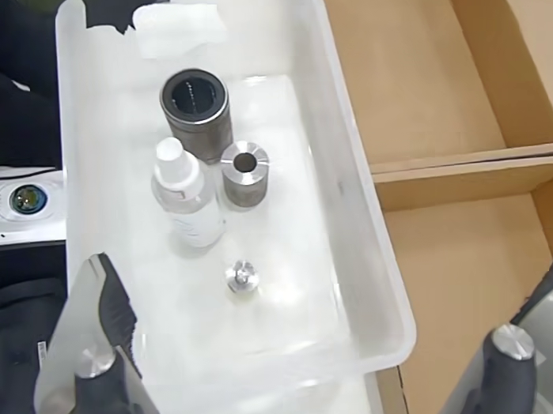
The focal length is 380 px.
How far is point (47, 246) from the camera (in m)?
0.546
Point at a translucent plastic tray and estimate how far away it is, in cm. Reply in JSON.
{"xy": [328, 310], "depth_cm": 32.7}
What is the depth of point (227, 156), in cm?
30.2
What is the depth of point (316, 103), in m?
0.340
